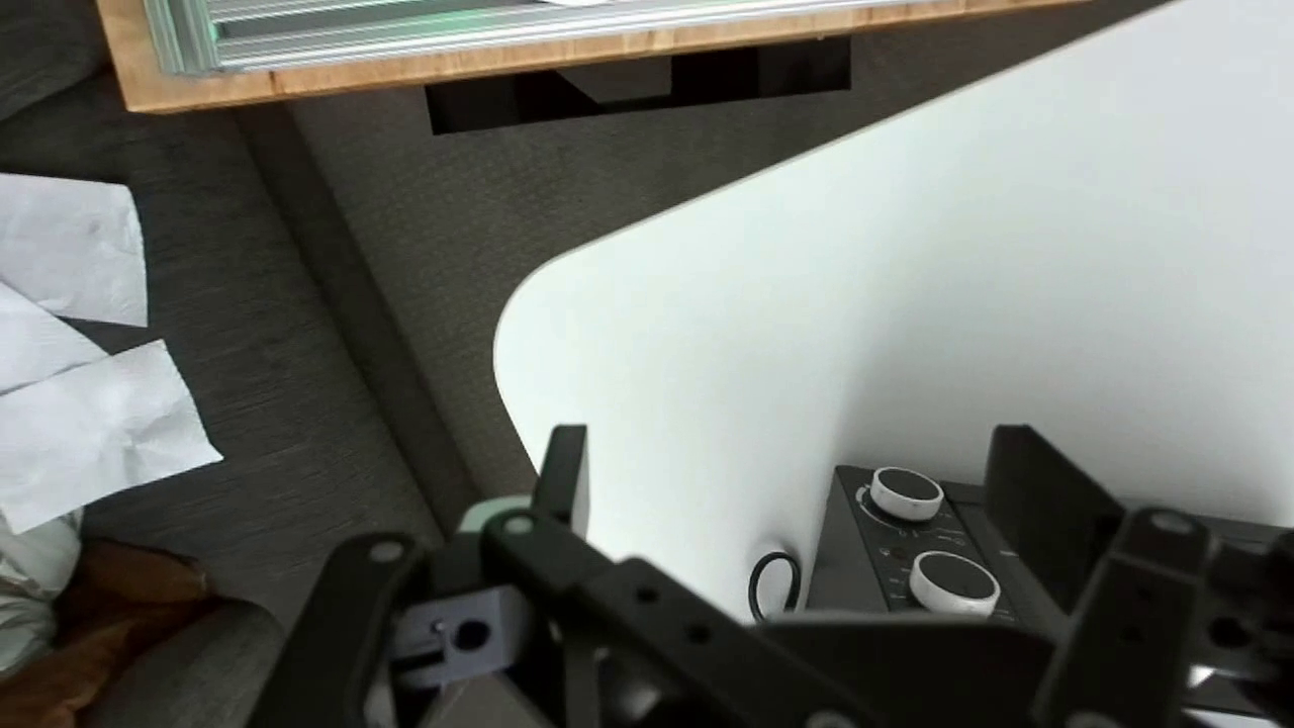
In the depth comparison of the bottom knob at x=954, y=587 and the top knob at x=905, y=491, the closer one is the bottom knob.
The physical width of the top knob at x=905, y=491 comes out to 4 centimetres.
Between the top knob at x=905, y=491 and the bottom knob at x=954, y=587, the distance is 9 centimetres.
